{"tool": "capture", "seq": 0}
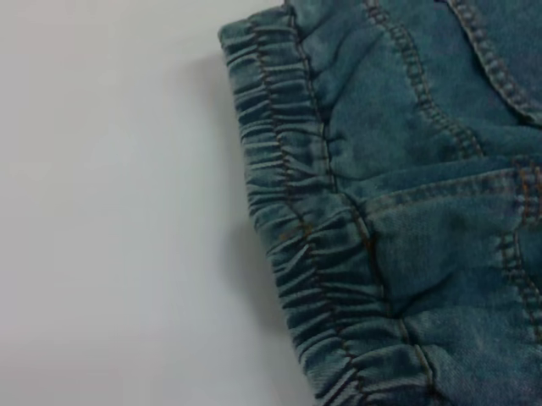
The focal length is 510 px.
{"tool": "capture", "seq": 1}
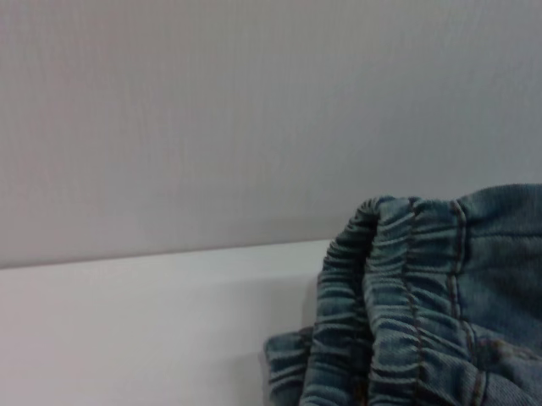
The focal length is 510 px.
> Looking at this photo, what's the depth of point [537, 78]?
Approximately 0.320 m
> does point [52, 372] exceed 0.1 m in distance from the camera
Yes
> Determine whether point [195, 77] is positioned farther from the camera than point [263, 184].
No
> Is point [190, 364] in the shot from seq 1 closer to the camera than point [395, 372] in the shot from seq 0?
No
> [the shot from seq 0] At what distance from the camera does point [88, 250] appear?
Approximately 0.261 m
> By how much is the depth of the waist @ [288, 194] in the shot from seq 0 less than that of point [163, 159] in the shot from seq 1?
0.042 m
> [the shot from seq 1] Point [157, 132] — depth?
Approximately 0.288 m
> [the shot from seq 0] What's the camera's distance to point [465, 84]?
Approximately 0.277 m
